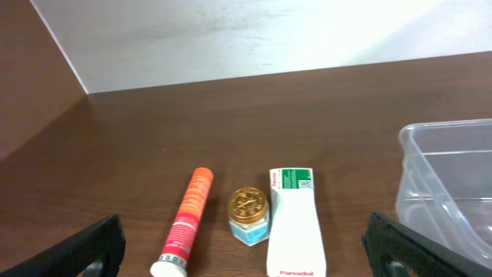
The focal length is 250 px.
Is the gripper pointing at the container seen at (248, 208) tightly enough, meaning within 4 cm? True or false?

False.

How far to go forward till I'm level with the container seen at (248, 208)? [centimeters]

Around 11.8 cm.

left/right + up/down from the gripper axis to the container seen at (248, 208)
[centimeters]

Right: 0.3 cm; down: 9.6 cm.

